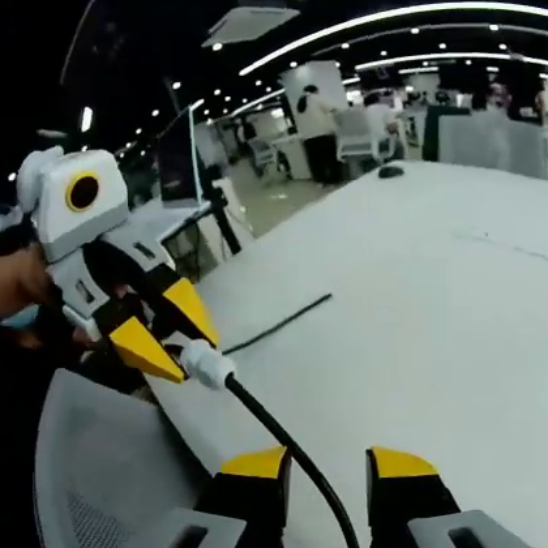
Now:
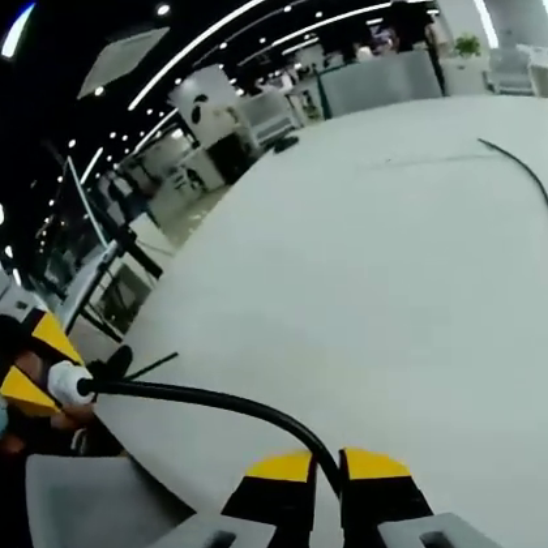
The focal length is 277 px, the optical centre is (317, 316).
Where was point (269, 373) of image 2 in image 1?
[334, 390]
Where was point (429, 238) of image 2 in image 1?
[500, 325]
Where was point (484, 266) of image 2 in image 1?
[534, 367]
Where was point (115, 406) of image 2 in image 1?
hidden
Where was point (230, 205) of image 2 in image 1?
[322, 211]
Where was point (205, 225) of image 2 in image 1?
[295, 220]
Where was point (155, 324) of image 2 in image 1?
[222, 293]
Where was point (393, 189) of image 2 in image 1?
[482, 265]
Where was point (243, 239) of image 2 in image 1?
[333, 253]
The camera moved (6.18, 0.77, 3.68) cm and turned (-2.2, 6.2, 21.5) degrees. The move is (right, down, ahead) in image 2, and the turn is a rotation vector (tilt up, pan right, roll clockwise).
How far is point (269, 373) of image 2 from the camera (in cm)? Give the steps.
Same point in image 1: (334, 390)
Lens distortion: small
With the camera's turn undone = (334, 390) rotated by (2.2, -6.2, -21.5) degrees = (328, 373)
Parallax in x = 328 - 269 = 59 px
Pixels from centre = 328 - 317 = 11 px
Depth = (focal length · move right - pixels from centre · move ahead) / parallax = (277 · 6.18 - 11 · 3.68) / 59 = (1711.86 - 40.48) / 59 = 1671.38 / 59 = 28.3 cm
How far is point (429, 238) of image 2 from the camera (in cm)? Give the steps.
Same point in image 1: (500, 325)
Lens distortion: too large to triangulate
Estimated depth ≈ 28.9 cm
